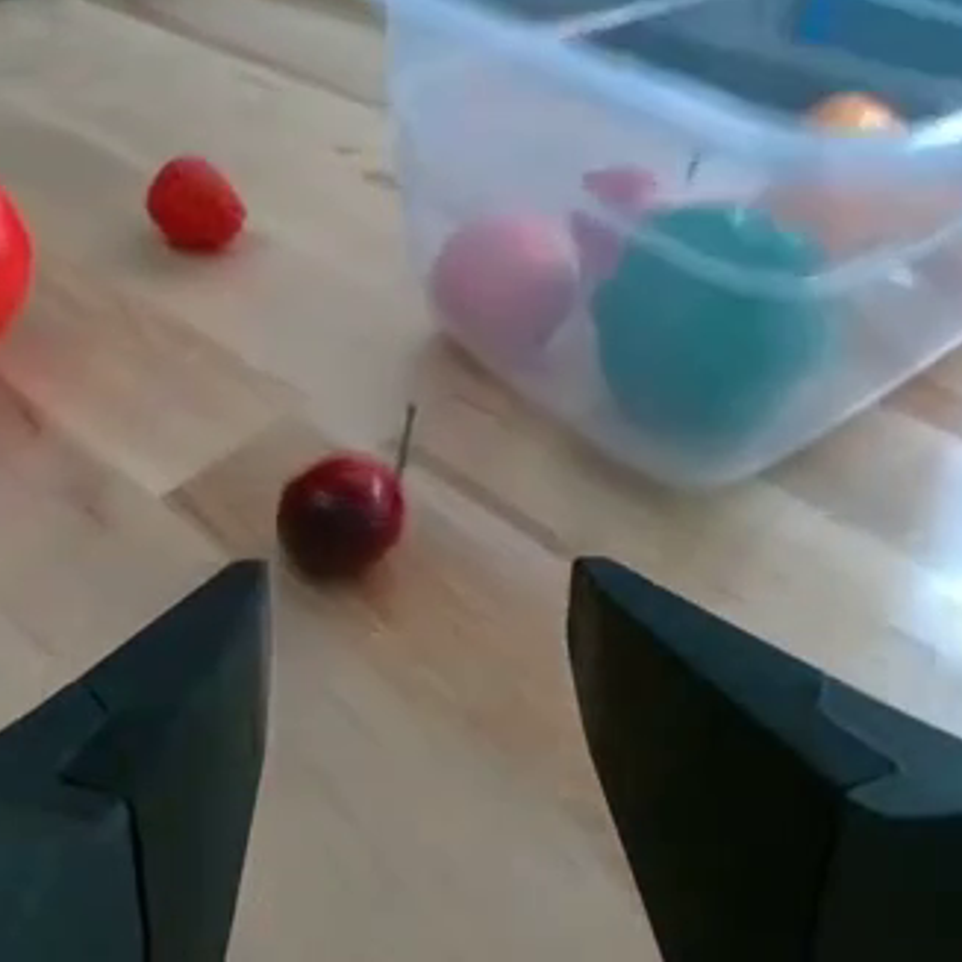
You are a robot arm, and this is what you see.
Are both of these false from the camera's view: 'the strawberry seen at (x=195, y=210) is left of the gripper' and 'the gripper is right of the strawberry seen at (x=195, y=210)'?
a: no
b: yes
a

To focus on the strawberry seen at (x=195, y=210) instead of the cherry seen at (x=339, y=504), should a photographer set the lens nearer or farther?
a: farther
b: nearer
a

